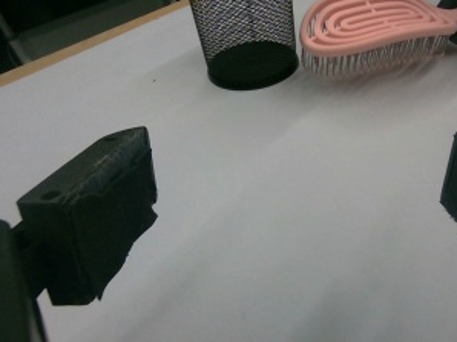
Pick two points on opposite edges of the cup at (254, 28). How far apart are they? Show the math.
Actual size: about 7.6 cm
Endpoints: (199, 33), (293, 25)
Apparent size = sqrt((293 - 199)^2 + (33 - 25)^2) = 94 px
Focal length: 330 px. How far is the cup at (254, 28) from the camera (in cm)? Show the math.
Depth = focal length * actual size / apparent size = 330 * 7.6 / 94 = 26.7 cm
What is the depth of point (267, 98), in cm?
26.4
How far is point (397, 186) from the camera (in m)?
0.18
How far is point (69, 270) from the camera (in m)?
0.07
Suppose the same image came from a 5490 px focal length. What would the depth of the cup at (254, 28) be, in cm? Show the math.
Depth = focal length * actual size / apparent size = 5490 * 7.6 / 94 = 443.9 cm
